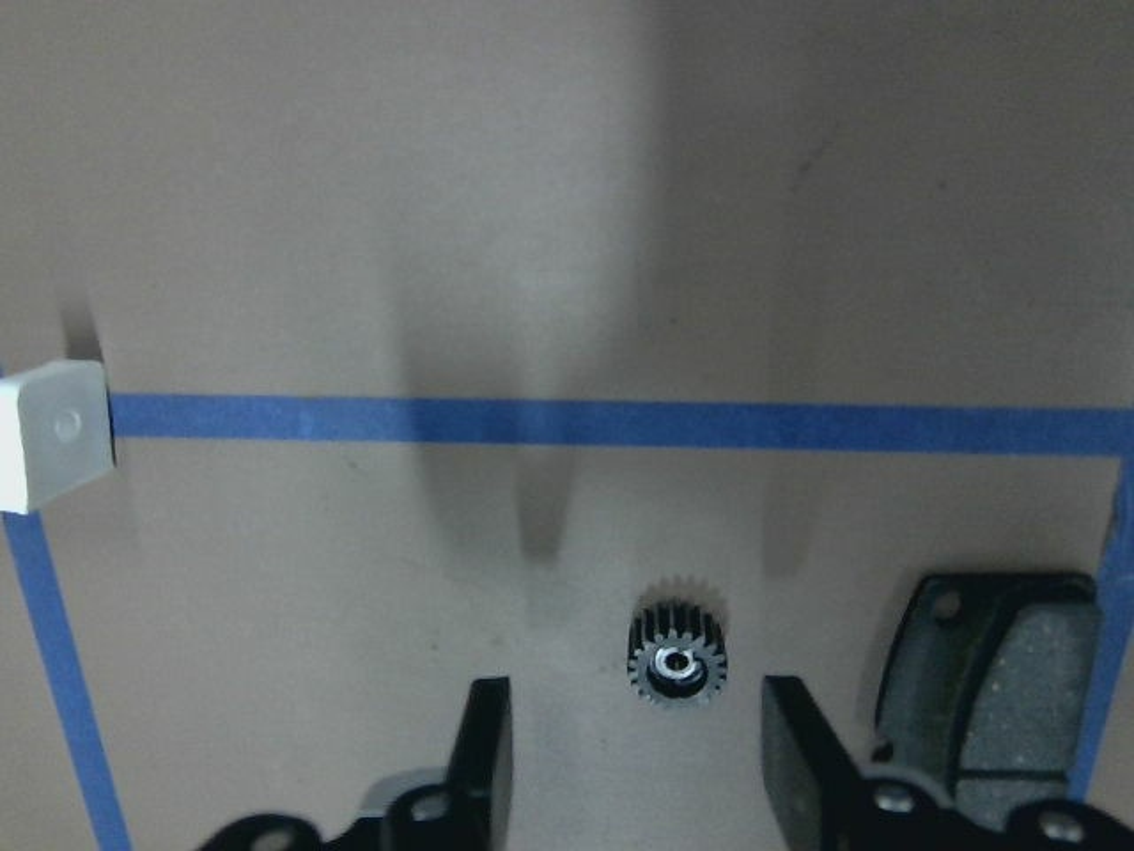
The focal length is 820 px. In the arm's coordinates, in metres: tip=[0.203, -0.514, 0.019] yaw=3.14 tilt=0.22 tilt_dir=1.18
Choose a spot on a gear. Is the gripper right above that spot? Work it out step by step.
Gear: at (675, 660)
Where the gripper would land: (636, 661)
Gap right in the picture ~ 0.008 m
Gap up in the picture ~ -0.001 m
Picture right, in the arm's axes = (cos(yaw), sin(yaw)) = (cos(3.14), sin(3.14)) = (-1.000, 0.002)
Picture up, in the arm's axes = (-sin(yaw), cos(yaw)) = (-0.002, -1.000)
Move = gap right * picture right + gap up * picture up = 0.008 * (-1.000, 0.002) + (-0.001) * (-0.002, -1.000) = (-0.008, 0.001) m
Goal = tip + move = (0.203, -0.514) + (-0.008, 0.001) = (0.195, -0.513) m
Length of the move = sqrt((-0.008)**2 + 0.001**2) = 0.008 m
Lined up (within 0.02 m)? 0.008 < 0.02, so yes
